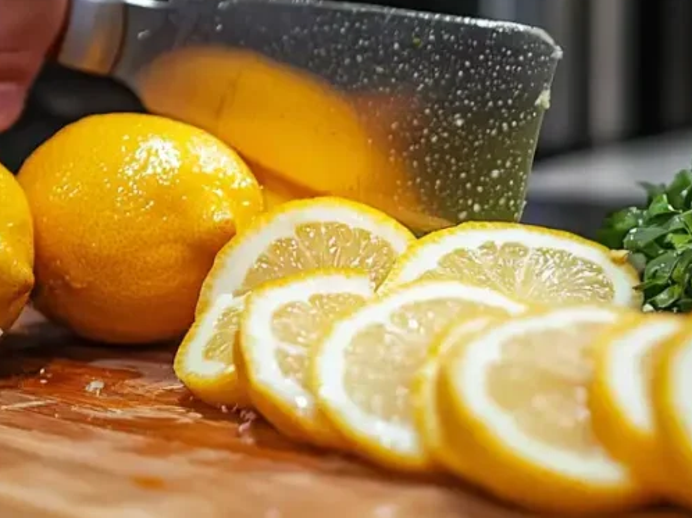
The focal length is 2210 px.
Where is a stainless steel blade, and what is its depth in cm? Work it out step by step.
Pixel: (335, 93)
Edges: (67, 29), (537, 140)
Size in the image = √((537 - 67)² + (140 - 29)²) = 483 px
Real size ≈ 12.6 cm
Distance = focal length · real size / size in the image = 2210 · 12.6 / 483 = 57.7 cm
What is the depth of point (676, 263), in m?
0.521
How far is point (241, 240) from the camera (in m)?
0.537
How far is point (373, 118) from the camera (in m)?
0.572
